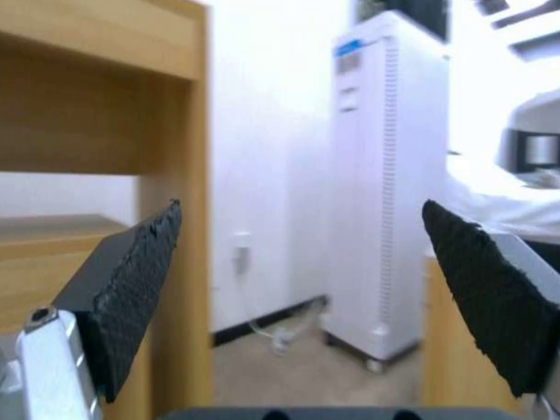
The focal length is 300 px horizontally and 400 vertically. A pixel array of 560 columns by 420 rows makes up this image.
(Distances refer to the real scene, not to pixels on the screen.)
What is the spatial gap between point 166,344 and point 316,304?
1.219 metres

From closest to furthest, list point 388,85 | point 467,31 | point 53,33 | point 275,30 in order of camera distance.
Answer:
point 53,33
point 388,85
point 275,30
point 467,31

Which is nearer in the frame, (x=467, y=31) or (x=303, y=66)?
(x=303, y=66)

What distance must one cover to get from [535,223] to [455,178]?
0.450 m

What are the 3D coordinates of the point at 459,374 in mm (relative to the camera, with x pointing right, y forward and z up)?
(495, 803, -341)

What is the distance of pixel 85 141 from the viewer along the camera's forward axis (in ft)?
2.207

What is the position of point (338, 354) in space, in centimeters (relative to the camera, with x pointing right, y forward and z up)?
(25.0, 125.2, -46.3)

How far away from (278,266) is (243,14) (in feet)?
2.995

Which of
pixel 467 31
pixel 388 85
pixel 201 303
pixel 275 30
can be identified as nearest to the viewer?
pixel 201 303

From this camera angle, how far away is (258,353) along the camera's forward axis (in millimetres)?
1254

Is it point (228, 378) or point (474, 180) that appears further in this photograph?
point (474, 180)

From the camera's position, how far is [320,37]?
1654 millimetres

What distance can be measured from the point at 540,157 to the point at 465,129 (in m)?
1.683

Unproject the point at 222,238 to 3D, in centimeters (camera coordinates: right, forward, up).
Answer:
(-25.4, 130.0, -9.7)

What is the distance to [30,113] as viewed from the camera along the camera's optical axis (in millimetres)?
608

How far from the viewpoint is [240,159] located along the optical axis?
1.349 metres

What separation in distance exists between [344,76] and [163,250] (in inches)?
47.22

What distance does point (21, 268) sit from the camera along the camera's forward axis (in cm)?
38.8

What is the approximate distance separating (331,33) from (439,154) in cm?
82.7

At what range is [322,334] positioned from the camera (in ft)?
4.635

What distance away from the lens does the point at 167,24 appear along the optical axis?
0.460m

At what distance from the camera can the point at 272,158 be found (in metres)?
1.460

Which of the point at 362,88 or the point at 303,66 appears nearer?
the point at 362,88
